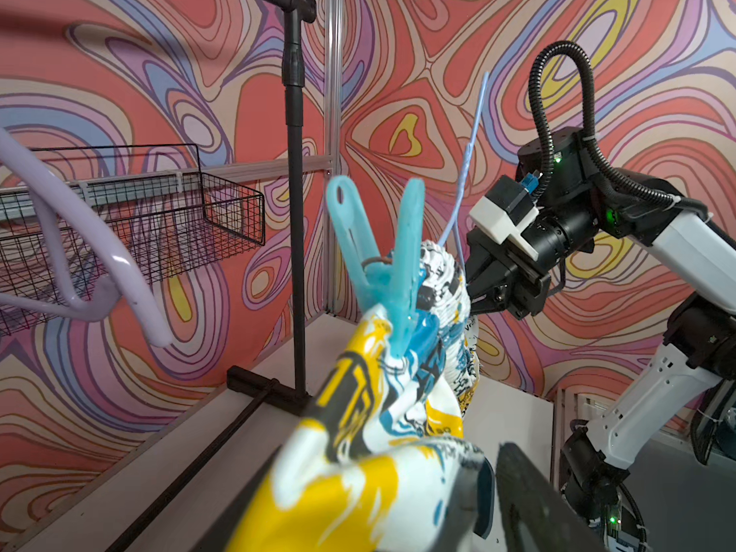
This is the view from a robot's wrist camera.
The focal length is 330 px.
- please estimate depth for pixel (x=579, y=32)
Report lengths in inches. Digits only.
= 23.1
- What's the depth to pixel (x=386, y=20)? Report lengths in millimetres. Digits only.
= 763
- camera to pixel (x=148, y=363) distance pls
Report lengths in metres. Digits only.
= 0.664
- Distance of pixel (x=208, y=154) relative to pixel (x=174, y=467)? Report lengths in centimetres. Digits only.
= 54.3
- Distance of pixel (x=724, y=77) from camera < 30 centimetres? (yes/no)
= no
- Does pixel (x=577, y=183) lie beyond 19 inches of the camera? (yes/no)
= no
